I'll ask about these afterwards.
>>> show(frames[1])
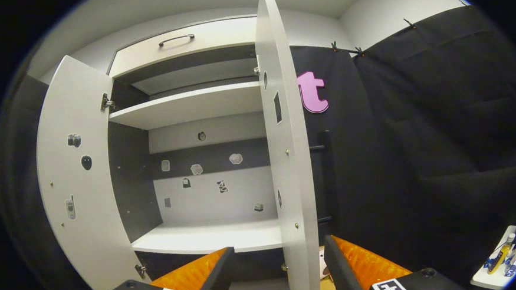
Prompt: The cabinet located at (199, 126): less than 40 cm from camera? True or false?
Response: False

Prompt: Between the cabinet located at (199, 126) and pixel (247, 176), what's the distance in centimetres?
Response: 32.0 cm

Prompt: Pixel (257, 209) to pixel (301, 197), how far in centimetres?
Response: 63.5 cm

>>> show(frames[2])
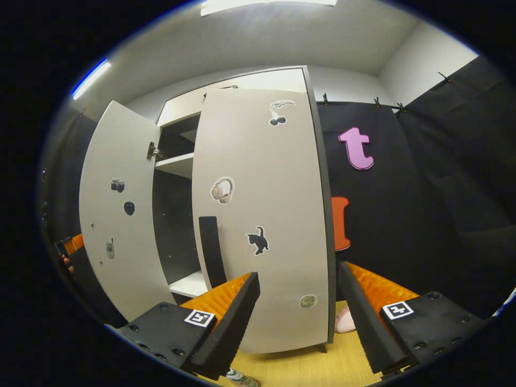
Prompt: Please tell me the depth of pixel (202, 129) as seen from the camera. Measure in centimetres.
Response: 39.1 cm

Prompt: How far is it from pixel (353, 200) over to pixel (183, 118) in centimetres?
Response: 88.1 cm

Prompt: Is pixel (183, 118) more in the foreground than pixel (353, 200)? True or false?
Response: True

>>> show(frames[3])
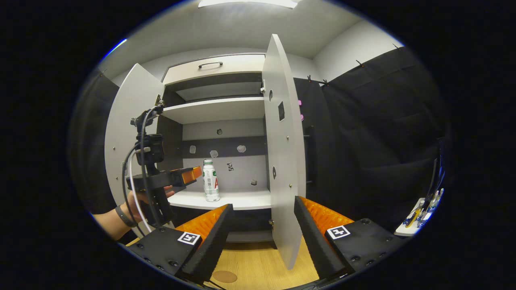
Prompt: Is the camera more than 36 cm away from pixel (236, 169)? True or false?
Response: True

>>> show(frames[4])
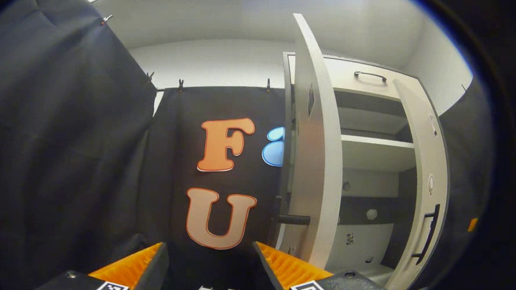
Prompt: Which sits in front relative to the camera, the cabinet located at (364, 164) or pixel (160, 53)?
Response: The cabinet located at (364, 164)

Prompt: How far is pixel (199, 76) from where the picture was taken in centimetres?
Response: 162.9 cm

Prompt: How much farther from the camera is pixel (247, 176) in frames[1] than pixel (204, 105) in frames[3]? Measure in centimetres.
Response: 32.7 cm

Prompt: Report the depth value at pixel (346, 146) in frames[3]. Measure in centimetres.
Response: 91.5 cm

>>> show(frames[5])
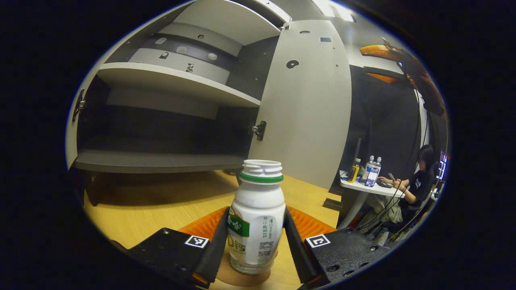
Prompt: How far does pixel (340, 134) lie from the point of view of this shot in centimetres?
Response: 22.5 cm

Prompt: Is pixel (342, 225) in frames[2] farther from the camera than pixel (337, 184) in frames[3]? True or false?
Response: False

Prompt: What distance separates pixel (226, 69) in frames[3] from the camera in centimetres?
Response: 45.6 cm

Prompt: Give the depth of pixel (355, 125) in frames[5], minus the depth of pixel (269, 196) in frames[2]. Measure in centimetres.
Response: 66.1 cm

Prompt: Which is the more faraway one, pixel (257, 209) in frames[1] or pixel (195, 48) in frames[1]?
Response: Pixel (257, 209) in frames[1]

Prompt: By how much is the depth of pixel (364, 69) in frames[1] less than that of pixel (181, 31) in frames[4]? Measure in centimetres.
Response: 70.3 cm

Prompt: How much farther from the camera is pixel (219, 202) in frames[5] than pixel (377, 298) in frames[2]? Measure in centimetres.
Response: 23.9 cm

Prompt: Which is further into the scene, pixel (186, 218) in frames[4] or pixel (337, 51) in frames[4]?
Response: Pixel (337, 51) in frames[4]

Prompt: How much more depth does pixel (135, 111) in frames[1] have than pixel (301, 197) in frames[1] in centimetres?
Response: 28.7 cm

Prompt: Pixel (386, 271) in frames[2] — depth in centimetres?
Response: 68.3 cm

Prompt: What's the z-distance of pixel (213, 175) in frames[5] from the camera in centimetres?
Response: 48.2 cm

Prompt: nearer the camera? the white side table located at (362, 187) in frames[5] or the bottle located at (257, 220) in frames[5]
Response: The bottle

